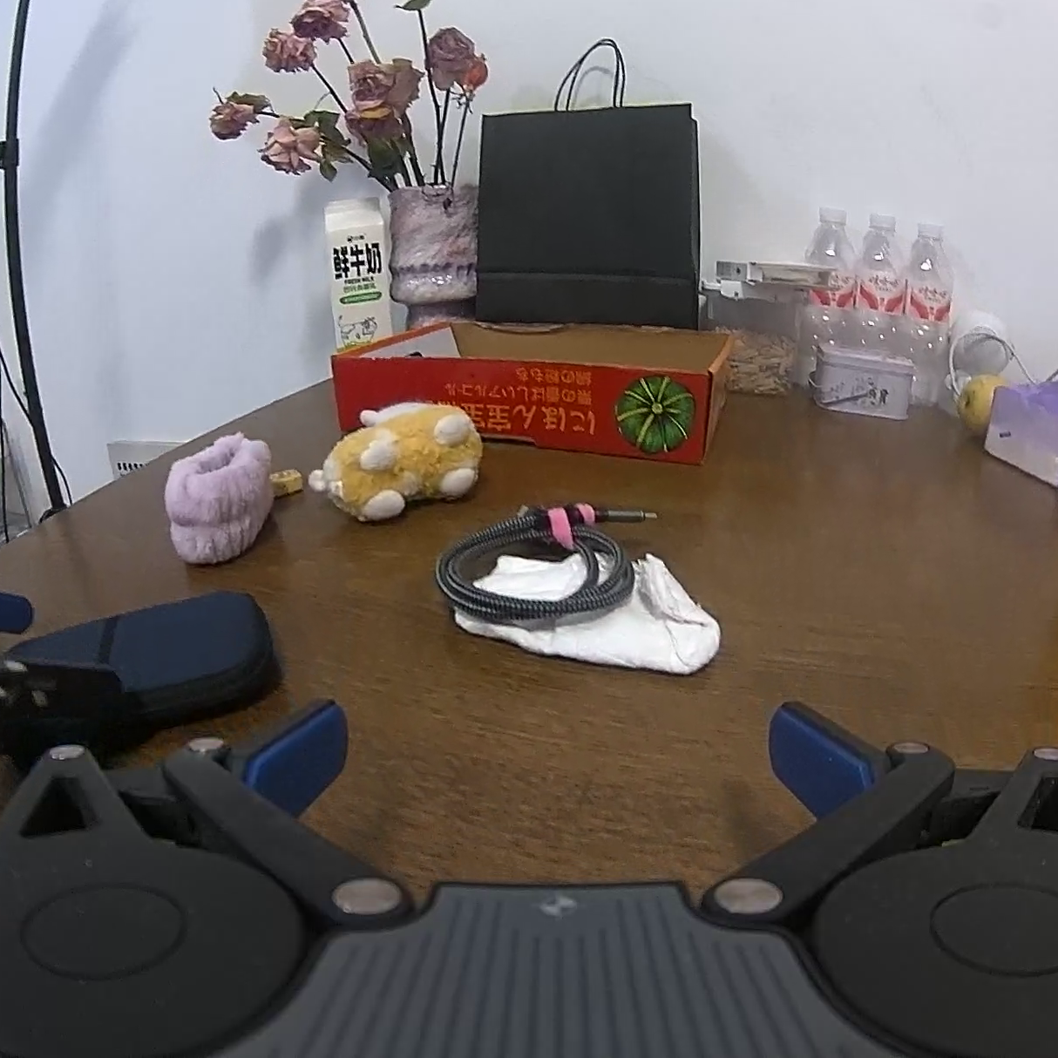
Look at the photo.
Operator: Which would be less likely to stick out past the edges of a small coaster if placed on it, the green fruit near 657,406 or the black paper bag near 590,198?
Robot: the green fruit
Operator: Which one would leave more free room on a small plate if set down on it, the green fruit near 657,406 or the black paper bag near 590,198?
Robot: the green fruit
